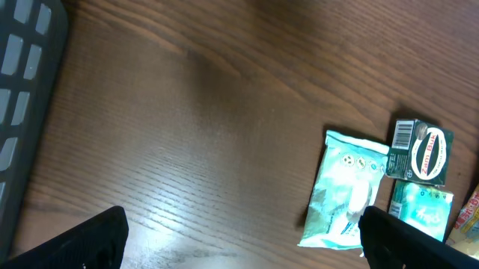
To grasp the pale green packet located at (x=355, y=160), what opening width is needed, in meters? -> approximately 0.059 m
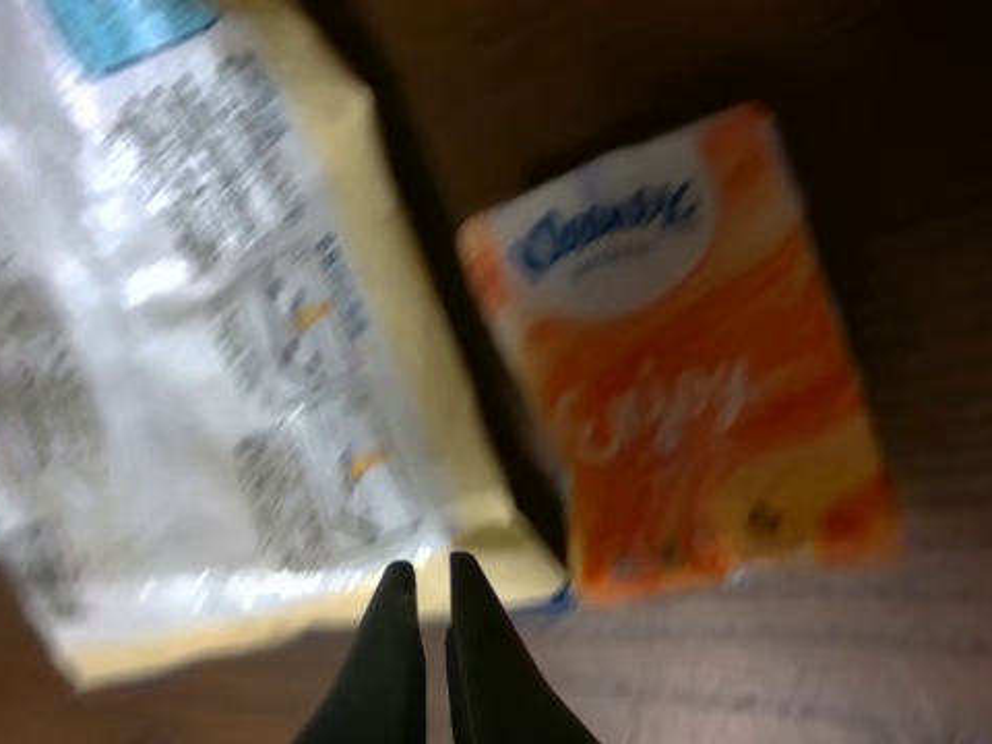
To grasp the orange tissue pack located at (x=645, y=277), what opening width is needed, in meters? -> approximately 0.044 m
